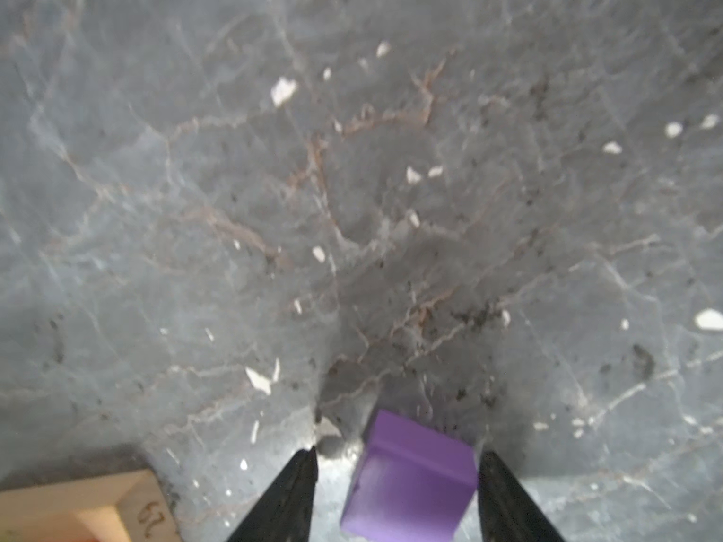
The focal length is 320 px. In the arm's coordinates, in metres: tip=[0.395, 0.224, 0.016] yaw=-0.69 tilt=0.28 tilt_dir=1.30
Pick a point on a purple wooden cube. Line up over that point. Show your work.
Purple wooden cube: pixel (409, 491)
Going straight down, the gripper lands at: (393, 465)
Error right in the image ≈ 0.006 m
Error up in the image ≈ 0.002 m
Image right, in the arm's axes = (cos(yaw), sin(yaw)) = (cos(-0.69), sin(-0.69)) = (0.771, -0.637)
Image up, in the arm's axes = (-sin(yaw), cos(yaw)) = (0.637, 0.771)
Move = error right * image right + error up * image up = 0.006 * (0.771, -0.637) + 0.002 * (0.637, 0.771) = (0.006, -0.002) m
New position = tip + move = (0.395, 0.224) + (0.006, -0.002) = (0.401, 0.222) m
Distance to move = sqrt(0.006^2 + (-0.002)^2) = 0.006 m
Lined up to begin with (within 0.02 m)? 0.006 < 0.02, so yes
